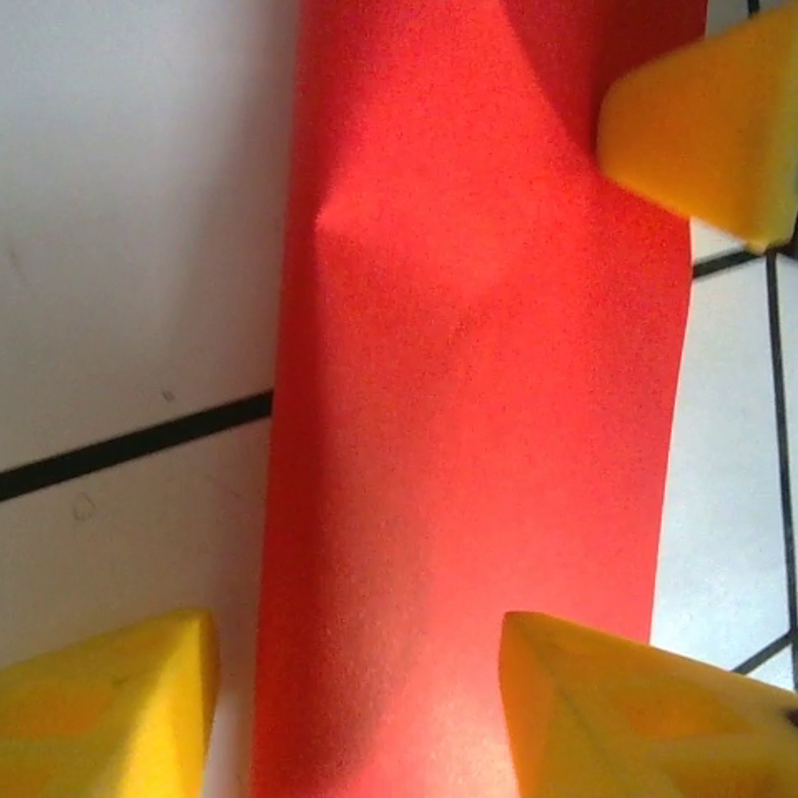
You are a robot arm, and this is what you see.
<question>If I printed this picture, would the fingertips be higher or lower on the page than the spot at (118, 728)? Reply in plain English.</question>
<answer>The fingertips are higher in the picture.</answer>
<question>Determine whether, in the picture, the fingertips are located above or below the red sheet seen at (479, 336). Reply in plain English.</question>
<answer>The fingertips appear below the red sheet seen at (479, 336) in the picture.</answer>
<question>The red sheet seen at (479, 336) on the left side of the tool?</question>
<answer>No</answer>
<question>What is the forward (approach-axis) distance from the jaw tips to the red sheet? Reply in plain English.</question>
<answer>It's 3.8 cm.</answer>
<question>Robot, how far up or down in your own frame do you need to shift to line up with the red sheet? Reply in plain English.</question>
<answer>3.2 cm up relative to the gripper axis.</answer>
